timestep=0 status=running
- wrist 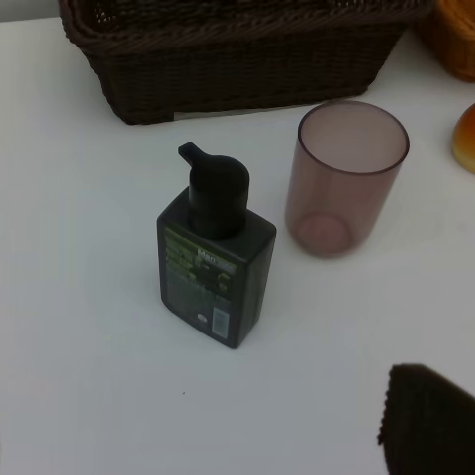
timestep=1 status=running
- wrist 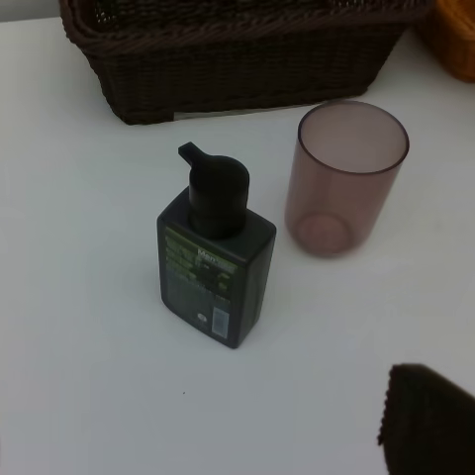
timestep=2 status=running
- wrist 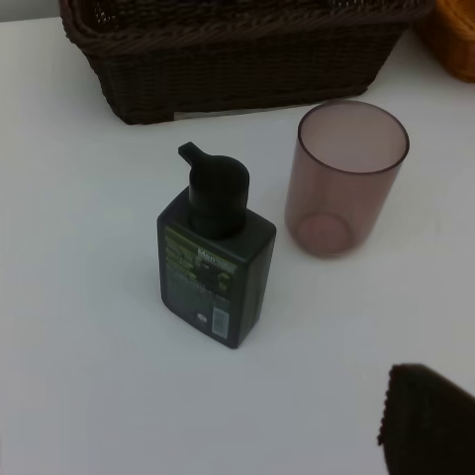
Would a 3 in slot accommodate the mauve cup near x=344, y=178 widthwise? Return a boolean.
true
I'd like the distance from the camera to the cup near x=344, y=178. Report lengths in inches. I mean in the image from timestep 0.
roughly 14.3 in
